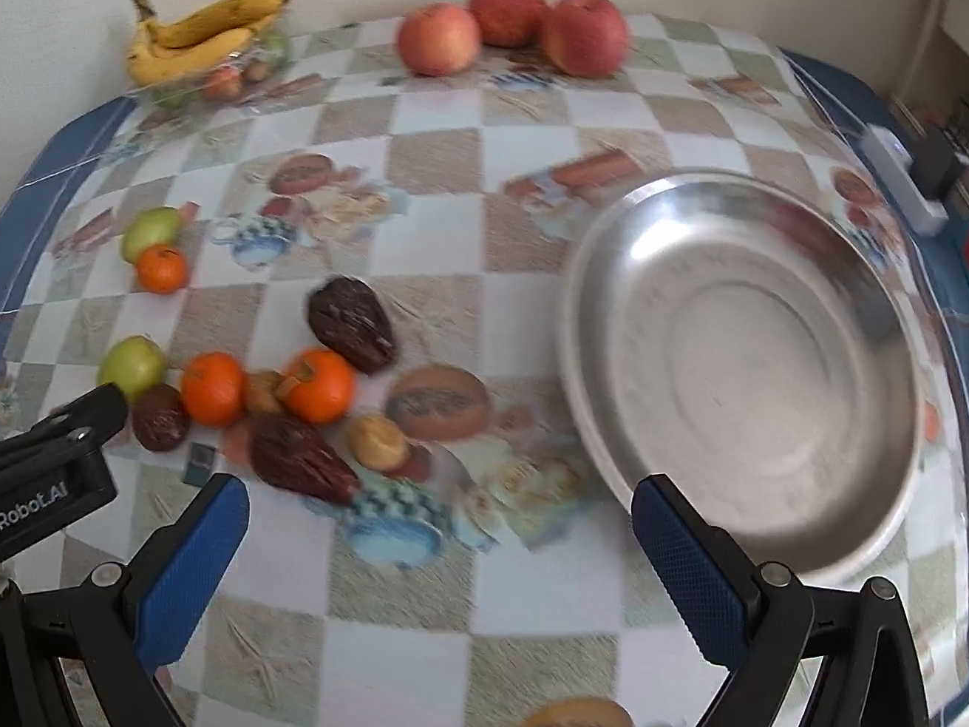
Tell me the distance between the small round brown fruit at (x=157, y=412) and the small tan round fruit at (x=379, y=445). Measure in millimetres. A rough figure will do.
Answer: 121
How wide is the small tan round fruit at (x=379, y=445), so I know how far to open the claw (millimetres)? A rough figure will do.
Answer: 24
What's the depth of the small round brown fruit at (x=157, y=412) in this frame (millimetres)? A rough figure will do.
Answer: 202
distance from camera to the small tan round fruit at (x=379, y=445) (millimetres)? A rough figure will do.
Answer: 190
